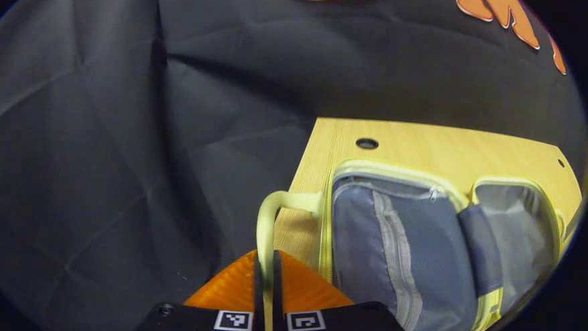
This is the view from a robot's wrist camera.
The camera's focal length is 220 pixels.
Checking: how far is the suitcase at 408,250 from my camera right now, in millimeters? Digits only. 216
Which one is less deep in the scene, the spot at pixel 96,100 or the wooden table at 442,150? spot at pixel 96,100
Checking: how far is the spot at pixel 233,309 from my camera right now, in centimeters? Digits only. 7.2
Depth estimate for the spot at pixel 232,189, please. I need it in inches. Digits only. 25.8
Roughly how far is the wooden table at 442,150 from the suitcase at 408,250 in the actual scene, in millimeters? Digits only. 378
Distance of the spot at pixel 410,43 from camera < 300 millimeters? No
